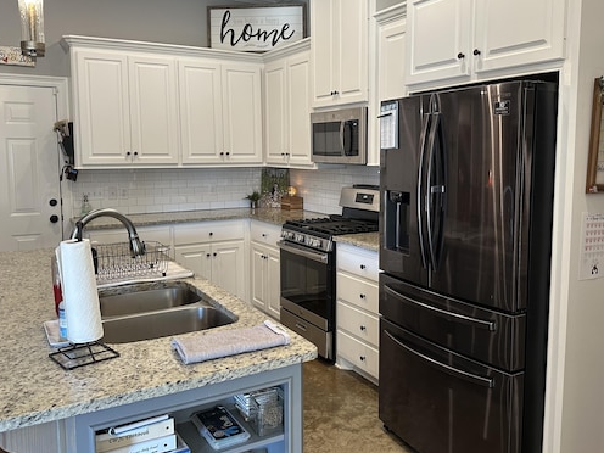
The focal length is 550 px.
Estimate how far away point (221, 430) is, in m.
1.57
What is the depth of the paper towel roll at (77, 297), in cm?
149.0
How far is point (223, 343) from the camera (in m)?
1.57
